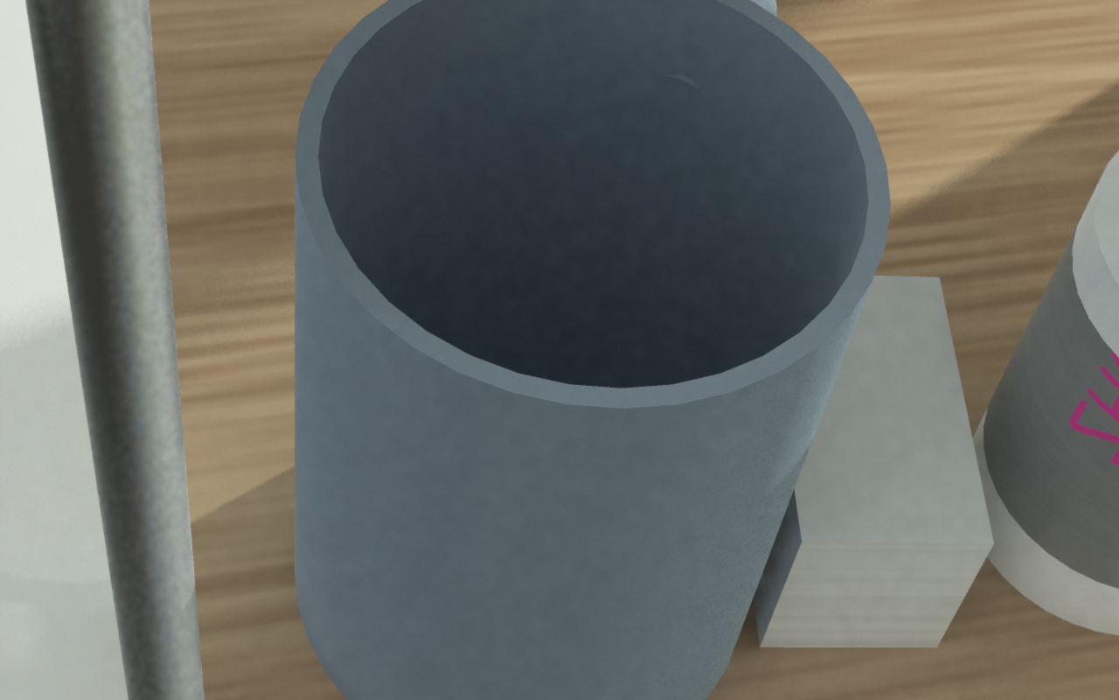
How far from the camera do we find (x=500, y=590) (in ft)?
0.93

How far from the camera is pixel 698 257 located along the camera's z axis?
32.9cm

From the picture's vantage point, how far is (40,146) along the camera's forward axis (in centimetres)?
75.1

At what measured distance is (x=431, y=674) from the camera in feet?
1.01

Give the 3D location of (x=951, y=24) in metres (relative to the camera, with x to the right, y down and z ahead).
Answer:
(0.087, -0.072, 0.448)

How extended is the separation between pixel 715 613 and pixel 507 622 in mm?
36

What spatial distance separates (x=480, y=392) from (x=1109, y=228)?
0.379ft

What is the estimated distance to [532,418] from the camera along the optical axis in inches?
9.75

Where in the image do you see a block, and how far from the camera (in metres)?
[882, 491], 0.329 metres

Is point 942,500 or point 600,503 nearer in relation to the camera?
point 600,503

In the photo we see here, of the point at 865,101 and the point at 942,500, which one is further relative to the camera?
the point at 865,101

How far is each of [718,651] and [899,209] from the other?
0.411 feet

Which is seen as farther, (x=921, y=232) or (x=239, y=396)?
(x=921, y=232)

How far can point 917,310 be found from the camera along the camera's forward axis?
35.2 cm

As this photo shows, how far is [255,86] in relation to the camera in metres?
0.41

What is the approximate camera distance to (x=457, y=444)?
0.26 meters

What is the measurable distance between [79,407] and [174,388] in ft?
1.66

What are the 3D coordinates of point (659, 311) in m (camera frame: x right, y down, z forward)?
(0.017, -0.007, 0.345)
